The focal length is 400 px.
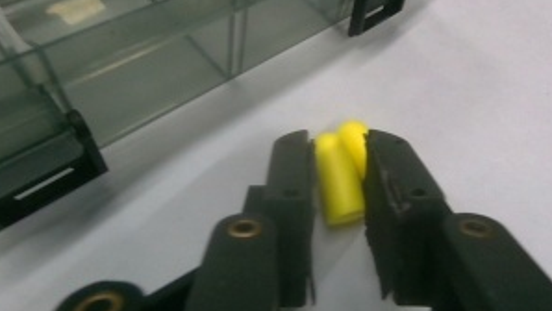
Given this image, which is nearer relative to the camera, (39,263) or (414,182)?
(414,182)

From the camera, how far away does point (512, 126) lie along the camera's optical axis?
0.136 meters

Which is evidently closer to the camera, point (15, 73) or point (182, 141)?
point (15, 73)

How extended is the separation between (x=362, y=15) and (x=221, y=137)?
6.3 centimetres

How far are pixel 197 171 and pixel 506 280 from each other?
0.266ft

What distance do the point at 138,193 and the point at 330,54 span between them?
3.13 inches

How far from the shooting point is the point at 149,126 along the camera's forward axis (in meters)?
0.118

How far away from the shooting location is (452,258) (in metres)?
0.061

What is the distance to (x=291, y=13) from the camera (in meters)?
0.118

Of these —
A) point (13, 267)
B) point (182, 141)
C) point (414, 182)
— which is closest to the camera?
point (414, 182)

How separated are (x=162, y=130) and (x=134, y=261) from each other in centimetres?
3.8

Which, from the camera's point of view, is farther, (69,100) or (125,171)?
(125,171)

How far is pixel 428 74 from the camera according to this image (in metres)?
0.143

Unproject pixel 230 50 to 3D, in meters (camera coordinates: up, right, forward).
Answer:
(0.029, -0.013, 0.113)

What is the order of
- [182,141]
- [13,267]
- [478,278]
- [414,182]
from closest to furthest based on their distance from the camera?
[478,278] → [414,182] → [13,267] → [182,141]

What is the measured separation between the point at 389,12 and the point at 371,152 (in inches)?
3.18

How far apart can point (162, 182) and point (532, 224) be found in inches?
4.31

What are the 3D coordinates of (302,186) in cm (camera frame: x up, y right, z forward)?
(-0.6, 0.5, 7.6)

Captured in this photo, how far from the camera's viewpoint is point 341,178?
0.093 metres

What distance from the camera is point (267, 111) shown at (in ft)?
0.413

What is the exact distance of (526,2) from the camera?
17.4cm

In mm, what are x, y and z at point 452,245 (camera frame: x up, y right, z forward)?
(-14, 27, 61)

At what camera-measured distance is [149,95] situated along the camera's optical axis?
0.103m
